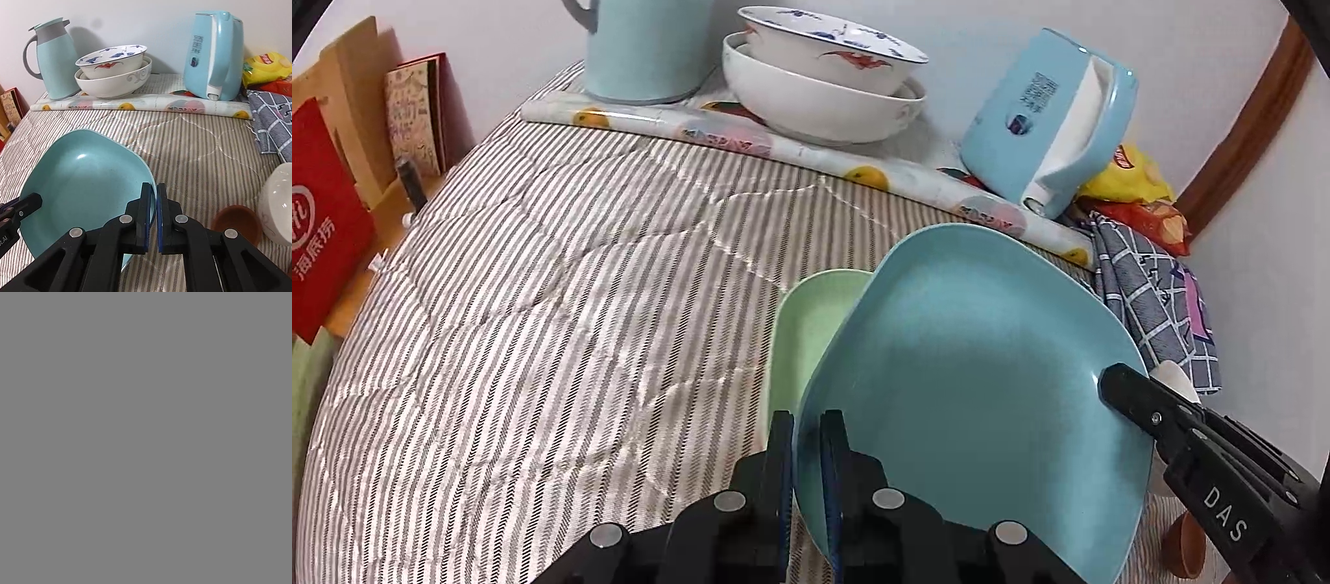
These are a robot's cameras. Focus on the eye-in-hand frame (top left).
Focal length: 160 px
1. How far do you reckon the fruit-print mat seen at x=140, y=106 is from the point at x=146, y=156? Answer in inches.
4.7 in
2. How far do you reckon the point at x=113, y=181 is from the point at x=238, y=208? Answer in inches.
6.3 in
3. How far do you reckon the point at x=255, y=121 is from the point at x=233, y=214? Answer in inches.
7.5 in
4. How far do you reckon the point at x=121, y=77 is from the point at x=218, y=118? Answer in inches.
8.6 in
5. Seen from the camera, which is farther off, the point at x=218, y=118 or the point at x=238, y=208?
the point at x=218, y=118
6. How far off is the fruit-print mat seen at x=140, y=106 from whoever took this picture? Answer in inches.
13.0 in
